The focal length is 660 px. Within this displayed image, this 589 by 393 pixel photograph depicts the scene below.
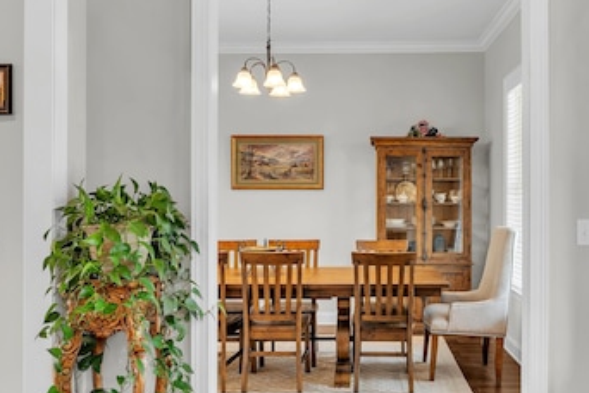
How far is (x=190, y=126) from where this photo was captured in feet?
9.43

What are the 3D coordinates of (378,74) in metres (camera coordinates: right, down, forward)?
(0.85, -1.23, 6.58)

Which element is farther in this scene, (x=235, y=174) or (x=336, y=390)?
(x=235, y=174)

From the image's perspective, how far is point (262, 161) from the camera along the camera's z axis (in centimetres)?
675

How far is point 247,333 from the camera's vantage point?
14.0ft

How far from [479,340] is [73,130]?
392cm

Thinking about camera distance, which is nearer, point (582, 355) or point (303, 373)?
point (582, 355)

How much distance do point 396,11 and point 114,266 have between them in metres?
3.75

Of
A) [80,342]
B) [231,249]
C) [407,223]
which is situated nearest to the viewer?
[80,342]

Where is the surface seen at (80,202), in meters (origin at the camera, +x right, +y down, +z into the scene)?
(-0.84, 0.02, 2.69)

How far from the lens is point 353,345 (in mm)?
4426

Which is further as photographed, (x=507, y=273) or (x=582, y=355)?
(x=507, y=273)

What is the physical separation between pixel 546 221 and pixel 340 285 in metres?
1.86

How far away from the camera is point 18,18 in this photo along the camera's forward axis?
9.73 feet

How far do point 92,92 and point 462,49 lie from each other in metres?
4.43

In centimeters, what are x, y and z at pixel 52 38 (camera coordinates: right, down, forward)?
(-92, -61, 264)

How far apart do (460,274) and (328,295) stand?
218 centimetres

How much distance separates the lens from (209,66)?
9.45 ft

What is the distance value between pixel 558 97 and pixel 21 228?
7.75 ft

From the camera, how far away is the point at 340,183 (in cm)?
666

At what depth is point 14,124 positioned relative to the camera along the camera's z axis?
2.95 m

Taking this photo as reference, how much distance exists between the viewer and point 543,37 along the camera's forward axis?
270 cm

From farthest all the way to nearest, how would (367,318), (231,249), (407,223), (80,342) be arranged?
(407,223) → (231,249) → (367,318) → (80,342)
